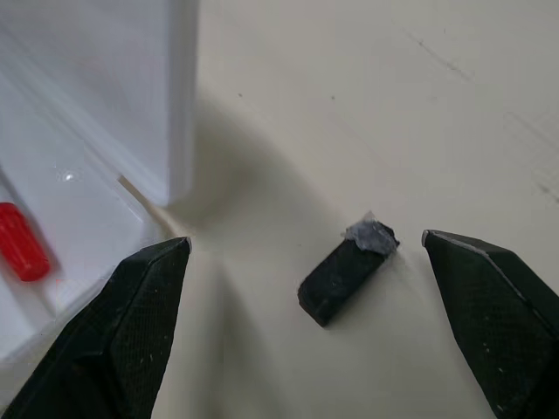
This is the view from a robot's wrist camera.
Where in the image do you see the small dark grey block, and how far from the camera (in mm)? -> <345, 270>, 109 mm
